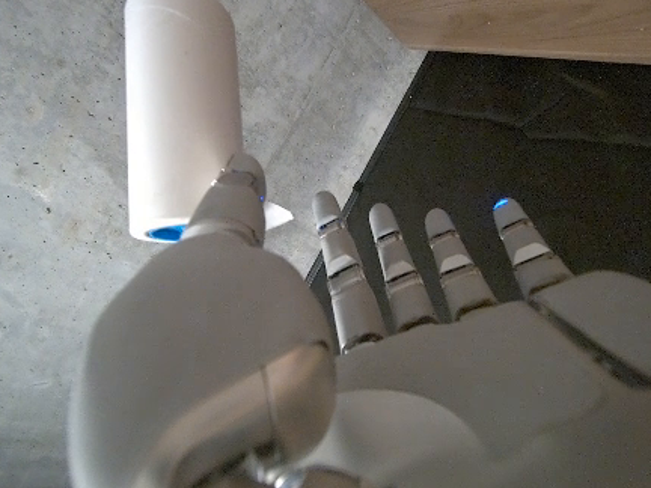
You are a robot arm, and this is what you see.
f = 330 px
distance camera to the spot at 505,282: 39.9 cm
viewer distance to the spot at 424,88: 72.2 cm
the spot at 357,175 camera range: 85.3 cm
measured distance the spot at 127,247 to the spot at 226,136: 74.4 cm
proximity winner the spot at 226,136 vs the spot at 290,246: the spot at 226,136
